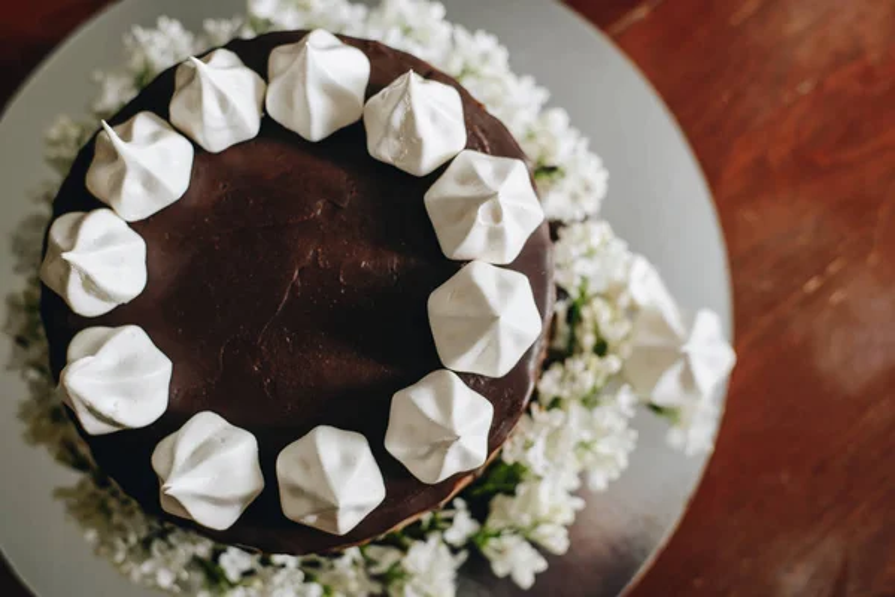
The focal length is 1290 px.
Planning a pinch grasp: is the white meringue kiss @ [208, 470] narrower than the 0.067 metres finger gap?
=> Yes
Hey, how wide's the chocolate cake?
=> I'd say 0.185 metres.
